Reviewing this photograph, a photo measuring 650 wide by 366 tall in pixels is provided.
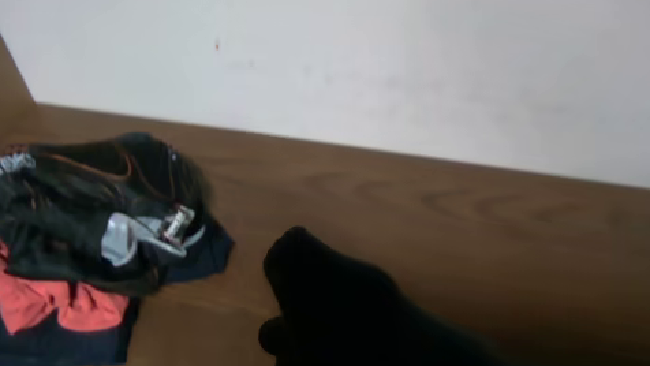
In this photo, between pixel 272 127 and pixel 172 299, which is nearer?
pixel 172 299

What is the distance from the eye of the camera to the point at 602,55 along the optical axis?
0.638 m

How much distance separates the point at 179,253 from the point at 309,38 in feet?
1.188

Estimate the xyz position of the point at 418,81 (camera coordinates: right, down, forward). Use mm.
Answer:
(148, -160, 706)

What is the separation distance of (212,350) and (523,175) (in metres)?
0.610

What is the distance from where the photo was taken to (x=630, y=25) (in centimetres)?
60.3

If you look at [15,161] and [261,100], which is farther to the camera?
[261,100]

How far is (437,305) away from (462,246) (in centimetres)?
11.7

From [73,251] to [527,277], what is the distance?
0.611 m

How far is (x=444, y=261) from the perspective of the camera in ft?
2.183

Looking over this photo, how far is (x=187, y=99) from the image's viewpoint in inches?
30.83

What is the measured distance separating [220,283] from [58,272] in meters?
0.200

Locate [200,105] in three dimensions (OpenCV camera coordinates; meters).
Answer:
(-0.219, -0.135, 0.793)

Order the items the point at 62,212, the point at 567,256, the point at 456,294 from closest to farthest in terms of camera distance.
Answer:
1. the point at 62,212
2. the point at 456,294
3. the point at 567,256

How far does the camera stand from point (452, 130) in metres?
0.768

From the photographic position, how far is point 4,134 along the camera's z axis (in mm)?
764

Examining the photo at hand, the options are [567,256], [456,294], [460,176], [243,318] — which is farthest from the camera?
[460,176]

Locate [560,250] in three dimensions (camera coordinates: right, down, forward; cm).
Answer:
(37.9, 10.9, 69.8)

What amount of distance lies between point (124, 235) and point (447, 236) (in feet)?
1.517

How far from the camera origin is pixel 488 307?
0.617 metres

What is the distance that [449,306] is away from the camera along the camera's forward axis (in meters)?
0.614

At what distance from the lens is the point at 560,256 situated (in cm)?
68.9

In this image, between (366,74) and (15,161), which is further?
(366,74)
